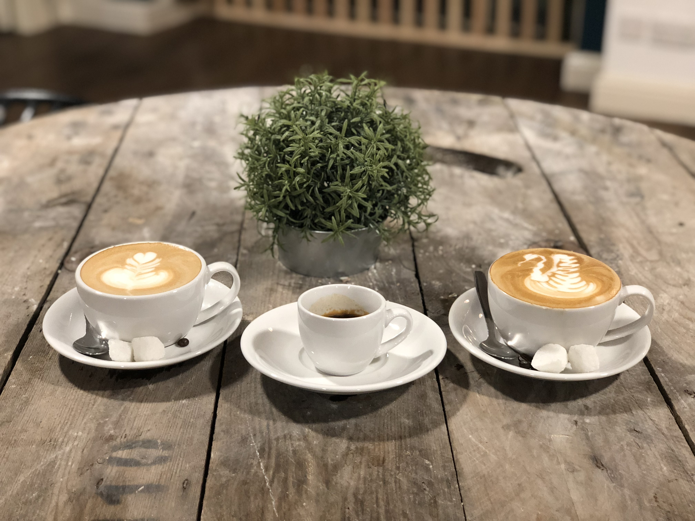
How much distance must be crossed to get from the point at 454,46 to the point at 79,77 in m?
2.38

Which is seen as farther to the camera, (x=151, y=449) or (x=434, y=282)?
(x=434, y=282)

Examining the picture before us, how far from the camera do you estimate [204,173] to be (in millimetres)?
1292

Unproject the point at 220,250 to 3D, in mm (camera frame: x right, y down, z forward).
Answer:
(-191, -15, 1035)

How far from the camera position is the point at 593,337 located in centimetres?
73

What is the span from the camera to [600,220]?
113cm

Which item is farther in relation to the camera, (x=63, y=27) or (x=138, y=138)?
(x=63, y=27)

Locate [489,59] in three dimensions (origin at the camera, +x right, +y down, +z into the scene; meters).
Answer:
(0.89, -1.26, 4.33)

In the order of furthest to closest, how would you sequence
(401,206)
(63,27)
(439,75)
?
(63,27) → (439,75) → (401,206)

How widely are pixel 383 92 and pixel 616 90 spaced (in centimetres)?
218

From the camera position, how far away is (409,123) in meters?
0.92

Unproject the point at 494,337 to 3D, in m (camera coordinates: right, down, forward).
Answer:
(0.16, 0.09, 0.77)

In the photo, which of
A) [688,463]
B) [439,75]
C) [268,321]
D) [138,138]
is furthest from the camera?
[439,75]

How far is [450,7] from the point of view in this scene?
15.0 ft

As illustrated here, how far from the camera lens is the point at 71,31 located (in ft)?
16.0

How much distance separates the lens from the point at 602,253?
1.03 meters

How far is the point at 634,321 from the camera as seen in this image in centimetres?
77

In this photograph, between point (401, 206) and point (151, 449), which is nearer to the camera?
point (151, 449)

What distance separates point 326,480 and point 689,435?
355mm

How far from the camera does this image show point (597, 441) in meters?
0.66

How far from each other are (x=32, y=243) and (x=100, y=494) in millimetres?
555

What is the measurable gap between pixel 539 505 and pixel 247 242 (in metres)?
0.61

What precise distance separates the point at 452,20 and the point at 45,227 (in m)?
4.04
